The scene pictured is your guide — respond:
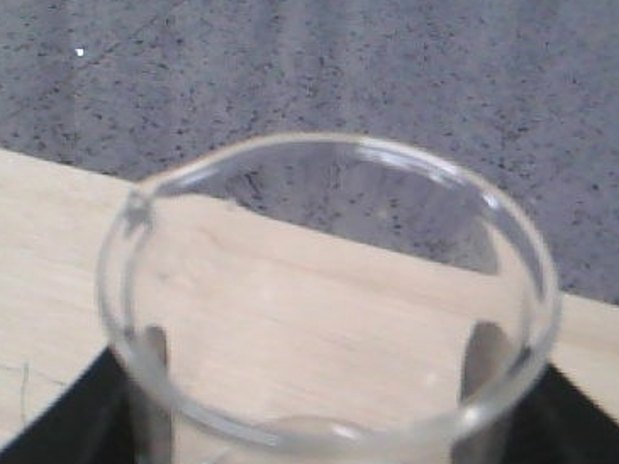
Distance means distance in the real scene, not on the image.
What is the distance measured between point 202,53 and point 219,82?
2.6 cm

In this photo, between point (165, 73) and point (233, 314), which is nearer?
point (233, 314)

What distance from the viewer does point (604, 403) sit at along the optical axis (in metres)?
0.17

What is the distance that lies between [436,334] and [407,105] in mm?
200

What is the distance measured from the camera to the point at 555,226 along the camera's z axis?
0.25 m

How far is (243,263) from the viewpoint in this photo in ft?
0.37

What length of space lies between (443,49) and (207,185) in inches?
10.55

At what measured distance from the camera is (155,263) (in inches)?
3.98

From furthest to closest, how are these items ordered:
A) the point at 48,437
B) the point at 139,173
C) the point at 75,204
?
the point at 139,173 > the point at 75,204 > the point at 48,437

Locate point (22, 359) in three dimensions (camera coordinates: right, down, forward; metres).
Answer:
(-0.058, 0.025, 0.172)

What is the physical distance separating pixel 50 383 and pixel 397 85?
0.20m

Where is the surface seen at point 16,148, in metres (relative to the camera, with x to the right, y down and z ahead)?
(-0.094, -0.027, 0.269)

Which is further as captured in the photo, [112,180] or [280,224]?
[112,180]

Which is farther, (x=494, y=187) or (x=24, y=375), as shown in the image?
(x=494, y=187)

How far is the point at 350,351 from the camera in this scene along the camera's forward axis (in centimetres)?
12.4

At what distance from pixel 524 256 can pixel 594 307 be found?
0.353ft

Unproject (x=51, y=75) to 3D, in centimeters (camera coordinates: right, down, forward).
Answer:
(-9.7, -5.9, 31.2)

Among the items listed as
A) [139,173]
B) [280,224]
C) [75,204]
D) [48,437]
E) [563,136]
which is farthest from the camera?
[563,136]

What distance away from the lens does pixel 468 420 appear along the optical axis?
0.263 feet

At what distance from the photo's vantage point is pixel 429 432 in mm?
81

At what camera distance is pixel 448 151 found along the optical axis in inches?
11.11

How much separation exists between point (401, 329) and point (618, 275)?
135mm

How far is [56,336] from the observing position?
0.582 feet
